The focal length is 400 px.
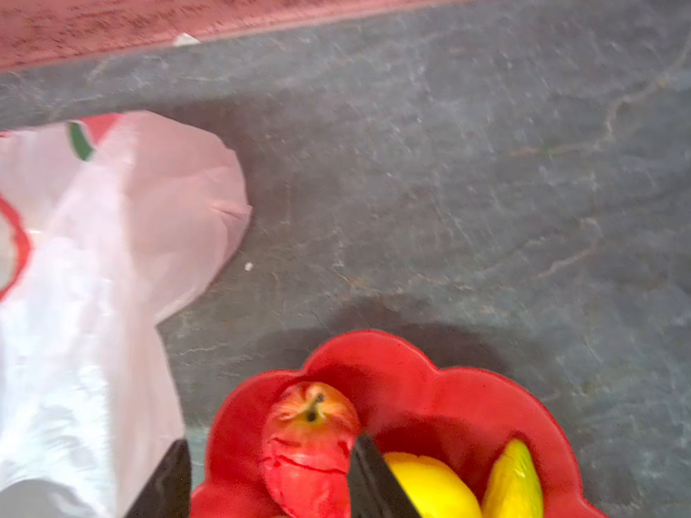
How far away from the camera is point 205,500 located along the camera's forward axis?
24.8cm

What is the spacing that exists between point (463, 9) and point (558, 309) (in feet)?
0.993

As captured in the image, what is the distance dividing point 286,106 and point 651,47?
1.078ft

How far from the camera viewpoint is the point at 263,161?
0.389 metres

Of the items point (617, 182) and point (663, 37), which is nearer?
point (617, 182)

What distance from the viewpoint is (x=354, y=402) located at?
28.8 cm

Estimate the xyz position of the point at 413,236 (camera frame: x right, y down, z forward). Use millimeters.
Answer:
(53, -18, 354)

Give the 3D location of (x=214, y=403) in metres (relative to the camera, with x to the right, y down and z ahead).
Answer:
(-0.106, 0.109, 0.311)

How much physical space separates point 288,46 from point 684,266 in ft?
1.286

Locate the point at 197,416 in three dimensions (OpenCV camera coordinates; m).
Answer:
(-0.120, 0.118, 0.308)

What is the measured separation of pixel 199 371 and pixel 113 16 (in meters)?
0.433

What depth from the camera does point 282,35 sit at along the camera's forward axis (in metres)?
0.448

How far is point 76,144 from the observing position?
7.57 inches

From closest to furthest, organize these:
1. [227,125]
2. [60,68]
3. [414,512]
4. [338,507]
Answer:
[414,512]
[338,507]
[227,125]
[60,68]

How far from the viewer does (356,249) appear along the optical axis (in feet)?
1.155

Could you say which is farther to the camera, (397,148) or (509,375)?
(397,148)

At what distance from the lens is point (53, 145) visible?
18.5cm

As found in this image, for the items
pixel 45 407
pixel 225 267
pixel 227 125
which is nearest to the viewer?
pixel 45 407

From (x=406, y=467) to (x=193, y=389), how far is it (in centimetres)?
17.4

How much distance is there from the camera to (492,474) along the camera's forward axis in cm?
26.3

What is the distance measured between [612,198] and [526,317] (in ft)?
0.385

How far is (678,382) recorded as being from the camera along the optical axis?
31.2 cm

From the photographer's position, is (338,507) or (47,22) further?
(47,22)
